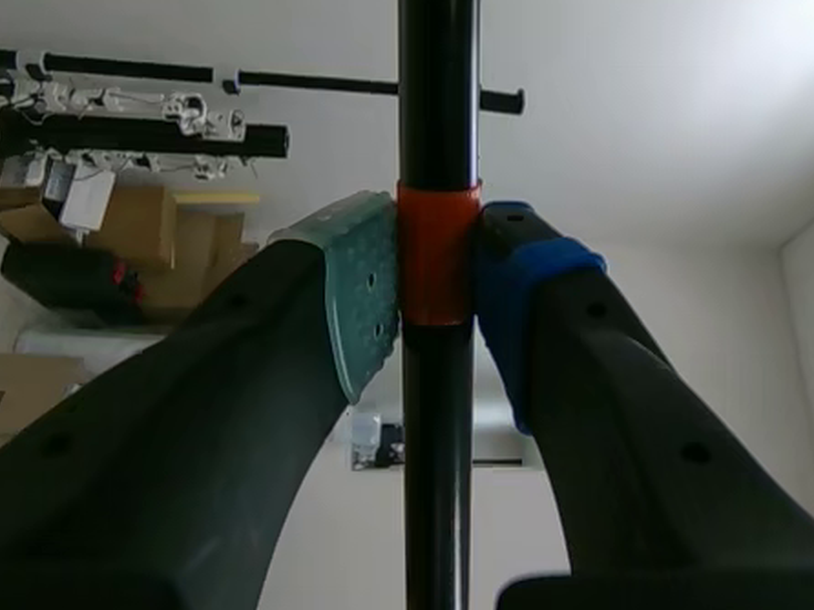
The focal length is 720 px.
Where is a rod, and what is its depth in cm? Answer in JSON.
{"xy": [437, 44], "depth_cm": 10.9}
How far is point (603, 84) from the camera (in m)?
1.842
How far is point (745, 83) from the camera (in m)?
1.820
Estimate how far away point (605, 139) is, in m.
2.070
